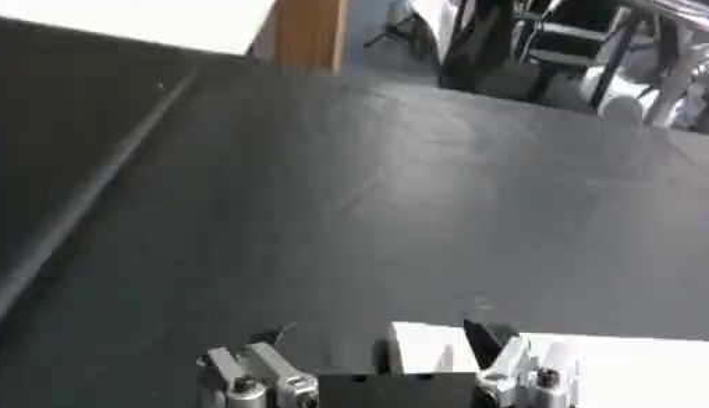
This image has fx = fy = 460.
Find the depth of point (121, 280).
9.9 in.

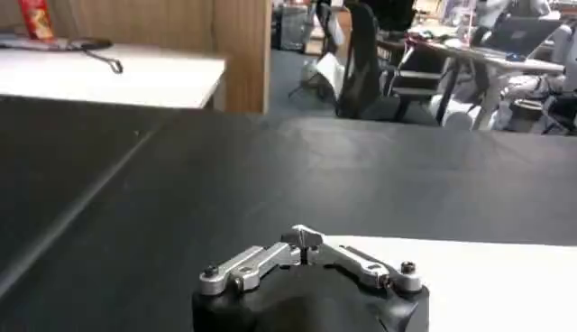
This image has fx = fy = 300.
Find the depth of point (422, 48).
76.1 in.

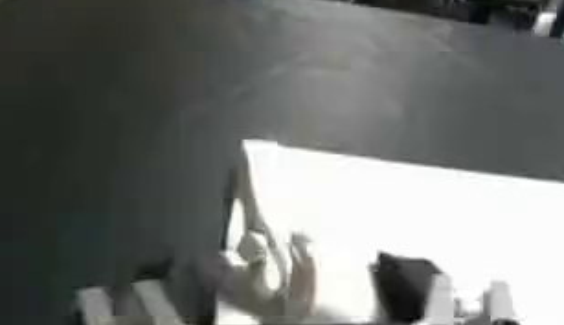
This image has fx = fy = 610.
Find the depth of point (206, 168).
11.8 in.

